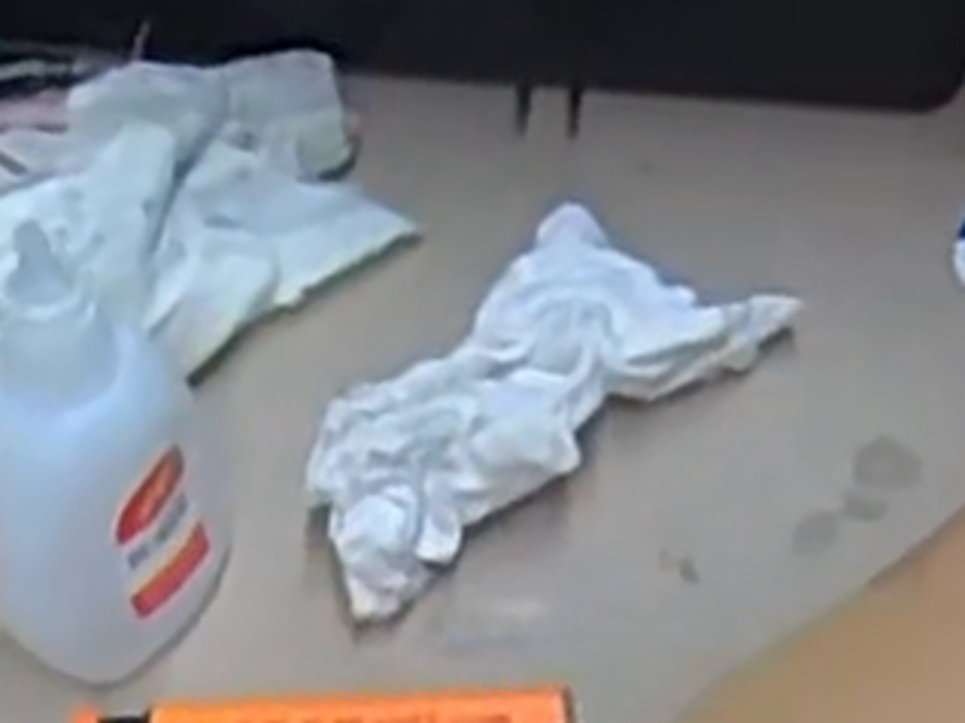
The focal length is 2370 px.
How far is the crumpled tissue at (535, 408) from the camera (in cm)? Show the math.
Edges: (348, 613), (796, 298)
Actual size ~ 9.7 cm
Size in the image = sqrt((796 - 348)**2 + (613 - 298)**2) = 548 px
Depth = focal length * actual size / size in the image = 2370 * 9.7 / 548 = 42.0 cm
